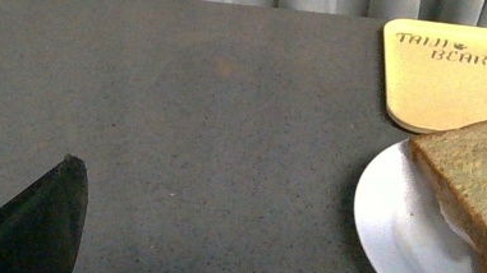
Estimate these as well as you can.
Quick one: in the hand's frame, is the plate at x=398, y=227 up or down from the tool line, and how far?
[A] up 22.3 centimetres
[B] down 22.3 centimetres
[B] down 22.3 centimetres
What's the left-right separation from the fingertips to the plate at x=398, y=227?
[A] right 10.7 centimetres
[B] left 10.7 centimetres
[A] right 10.7 centimetres
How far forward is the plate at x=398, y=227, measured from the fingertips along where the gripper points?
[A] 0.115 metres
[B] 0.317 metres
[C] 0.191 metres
[C] 0.191 metres
